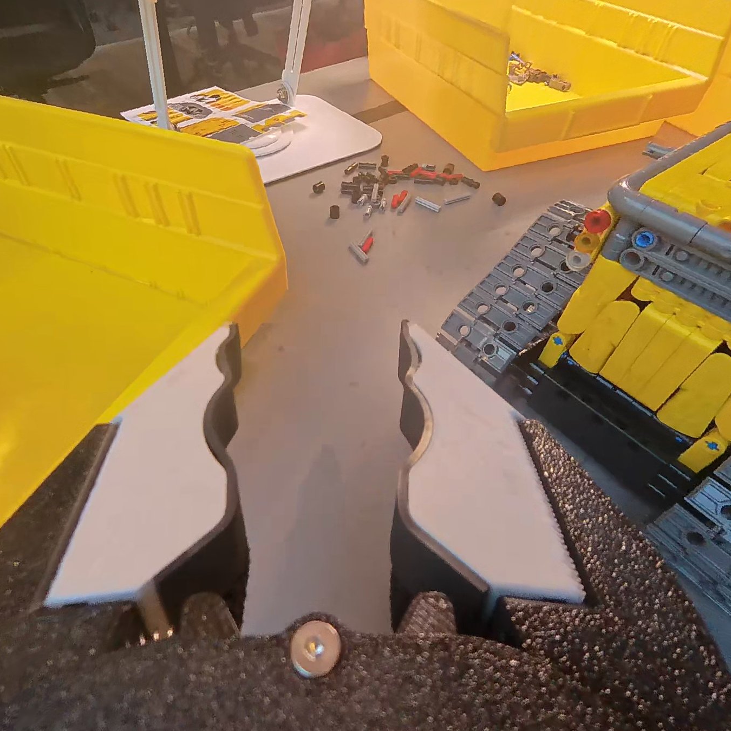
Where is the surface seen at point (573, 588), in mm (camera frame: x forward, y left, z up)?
(65, -29, -32)

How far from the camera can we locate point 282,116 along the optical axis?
44.3cm

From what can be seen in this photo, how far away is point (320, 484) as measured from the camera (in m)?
0.20

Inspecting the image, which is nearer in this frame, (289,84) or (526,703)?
(526,703)

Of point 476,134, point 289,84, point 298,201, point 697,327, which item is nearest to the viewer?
point 697,327

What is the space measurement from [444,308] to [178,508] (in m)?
0.24

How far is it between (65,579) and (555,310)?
0.650 ft

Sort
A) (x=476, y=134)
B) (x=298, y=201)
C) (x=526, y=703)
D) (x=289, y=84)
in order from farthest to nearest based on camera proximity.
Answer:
(x=289, y=84) → (x=476, y=134) → (x=298, y=201) → (x=526, y=703)

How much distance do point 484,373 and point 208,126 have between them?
0.39m

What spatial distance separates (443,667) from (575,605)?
24mm

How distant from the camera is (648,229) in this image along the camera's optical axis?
152mm

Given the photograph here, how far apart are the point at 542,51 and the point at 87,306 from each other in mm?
576

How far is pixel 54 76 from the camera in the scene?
5.199 feet

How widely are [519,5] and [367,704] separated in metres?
0.72

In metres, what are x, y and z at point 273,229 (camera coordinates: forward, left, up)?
(0.222, 0.049, 0.070)

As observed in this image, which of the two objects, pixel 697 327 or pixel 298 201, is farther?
pixel 298 201

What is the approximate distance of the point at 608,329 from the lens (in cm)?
17.9

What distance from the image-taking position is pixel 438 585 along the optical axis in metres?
0.07

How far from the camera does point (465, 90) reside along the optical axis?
1.242 feet

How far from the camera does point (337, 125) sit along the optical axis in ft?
1.48

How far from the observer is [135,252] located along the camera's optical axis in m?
0.27

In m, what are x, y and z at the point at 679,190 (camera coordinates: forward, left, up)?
(0.152, -0.100, 0.057)
